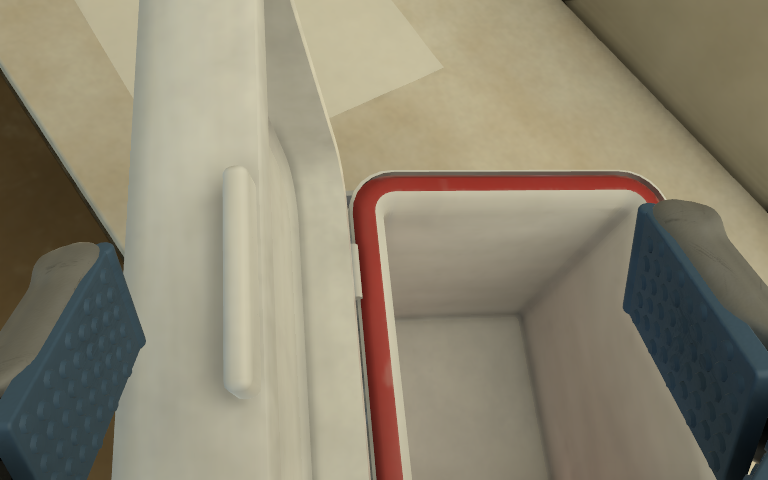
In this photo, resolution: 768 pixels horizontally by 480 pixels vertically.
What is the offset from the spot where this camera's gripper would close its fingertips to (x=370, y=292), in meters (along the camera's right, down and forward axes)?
(-0.008, 0.030, 0.350)

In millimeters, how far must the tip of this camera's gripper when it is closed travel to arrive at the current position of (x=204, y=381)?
90

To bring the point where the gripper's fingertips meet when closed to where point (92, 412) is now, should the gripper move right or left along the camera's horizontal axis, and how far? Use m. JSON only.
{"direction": "left", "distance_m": 0.048}

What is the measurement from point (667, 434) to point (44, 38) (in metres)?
0.82

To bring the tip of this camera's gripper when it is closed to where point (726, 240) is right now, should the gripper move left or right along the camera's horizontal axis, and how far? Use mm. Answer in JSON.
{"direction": "right", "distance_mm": 58}

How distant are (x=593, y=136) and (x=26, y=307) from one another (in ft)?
2.98

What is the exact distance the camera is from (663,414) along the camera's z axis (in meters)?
0.53

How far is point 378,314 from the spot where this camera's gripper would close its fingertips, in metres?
0.35

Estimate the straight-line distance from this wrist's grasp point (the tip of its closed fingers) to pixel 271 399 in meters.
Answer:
0.08

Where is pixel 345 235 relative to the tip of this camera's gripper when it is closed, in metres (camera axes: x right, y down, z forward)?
(-0.026, -0.009, 0.349)

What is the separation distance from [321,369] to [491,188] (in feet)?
0.64

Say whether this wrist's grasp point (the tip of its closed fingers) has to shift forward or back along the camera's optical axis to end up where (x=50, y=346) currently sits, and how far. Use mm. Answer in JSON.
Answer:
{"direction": "back", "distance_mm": 30}

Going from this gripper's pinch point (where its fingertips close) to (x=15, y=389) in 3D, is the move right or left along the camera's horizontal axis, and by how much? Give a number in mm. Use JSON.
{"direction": "left", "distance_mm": 51}

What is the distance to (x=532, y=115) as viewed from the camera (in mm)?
942

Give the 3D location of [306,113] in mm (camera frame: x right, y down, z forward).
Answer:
(-48, -78, 433)

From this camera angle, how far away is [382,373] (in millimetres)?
463

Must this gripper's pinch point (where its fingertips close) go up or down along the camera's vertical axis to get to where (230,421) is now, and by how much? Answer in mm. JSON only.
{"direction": "down", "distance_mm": 44}

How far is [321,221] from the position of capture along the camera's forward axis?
0.49 m

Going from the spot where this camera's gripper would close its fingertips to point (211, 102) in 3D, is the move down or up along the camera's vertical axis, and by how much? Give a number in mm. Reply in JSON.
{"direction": "up", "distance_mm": 53}

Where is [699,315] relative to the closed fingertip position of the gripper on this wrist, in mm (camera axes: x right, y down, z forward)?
(49, 5, -30)
